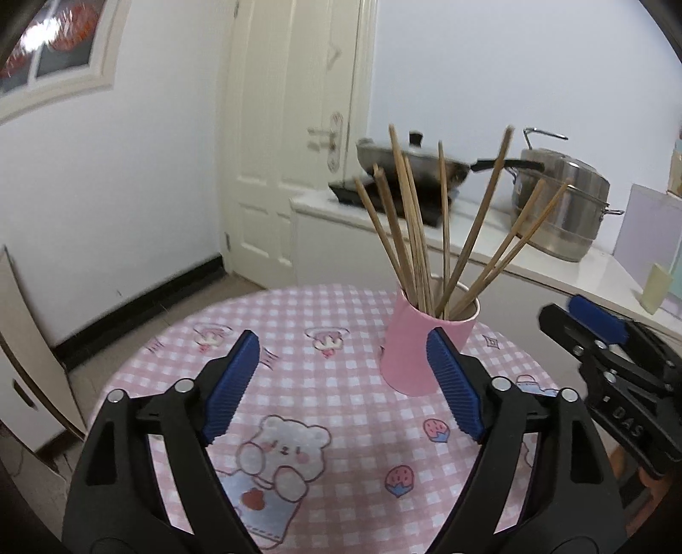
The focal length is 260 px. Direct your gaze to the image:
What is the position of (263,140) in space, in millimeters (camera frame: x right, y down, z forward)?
(-404, -624, 1194)

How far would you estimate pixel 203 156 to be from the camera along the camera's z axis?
1.34 m

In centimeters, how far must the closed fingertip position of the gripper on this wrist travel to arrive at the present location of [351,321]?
23.0

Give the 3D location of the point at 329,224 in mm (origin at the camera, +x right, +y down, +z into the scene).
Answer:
(-30, -87, 583)

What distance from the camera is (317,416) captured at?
22.3cm

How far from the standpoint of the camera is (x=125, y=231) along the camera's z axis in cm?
104.1

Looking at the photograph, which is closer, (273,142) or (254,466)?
(254,466)

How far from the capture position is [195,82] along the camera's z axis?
3.488 feet

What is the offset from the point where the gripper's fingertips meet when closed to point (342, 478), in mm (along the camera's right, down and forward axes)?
(0, 145, 36)

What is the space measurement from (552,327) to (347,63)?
111.3 centimetres

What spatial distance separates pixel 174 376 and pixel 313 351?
0.17m

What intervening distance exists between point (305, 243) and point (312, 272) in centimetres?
7.6

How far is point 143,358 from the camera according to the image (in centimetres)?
24.1

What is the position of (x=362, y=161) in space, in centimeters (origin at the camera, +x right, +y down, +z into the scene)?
(5.1, -26.5, 64.9)

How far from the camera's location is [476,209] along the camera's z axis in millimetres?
767

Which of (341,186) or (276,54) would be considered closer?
(341,186)

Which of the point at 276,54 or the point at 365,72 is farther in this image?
the point at 276,54

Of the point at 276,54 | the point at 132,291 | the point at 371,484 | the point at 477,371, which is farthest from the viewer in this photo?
the point at 132,291

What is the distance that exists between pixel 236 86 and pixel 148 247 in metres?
1.03

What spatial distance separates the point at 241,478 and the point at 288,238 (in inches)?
49.30

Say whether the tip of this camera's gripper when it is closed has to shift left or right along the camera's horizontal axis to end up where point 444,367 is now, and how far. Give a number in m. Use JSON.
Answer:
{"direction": "right", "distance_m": 0.041}

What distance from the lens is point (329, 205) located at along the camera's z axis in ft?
1.99

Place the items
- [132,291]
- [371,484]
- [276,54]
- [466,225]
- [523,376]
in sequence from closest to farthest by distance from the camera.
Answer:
[371,484] → [523,376] → [466,225] → [276,54] → [132,291]

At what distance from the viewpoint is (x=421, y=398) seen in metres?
0.25

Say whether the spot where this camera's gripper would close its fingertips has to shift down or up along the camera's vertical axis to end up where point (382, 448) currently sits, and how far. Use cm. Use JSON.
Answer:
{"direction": "down", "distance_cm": 13.3}

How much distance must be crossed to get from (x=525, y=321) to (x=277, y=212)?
1.20 meters

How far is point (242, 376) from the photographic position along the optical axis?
0.09 metres
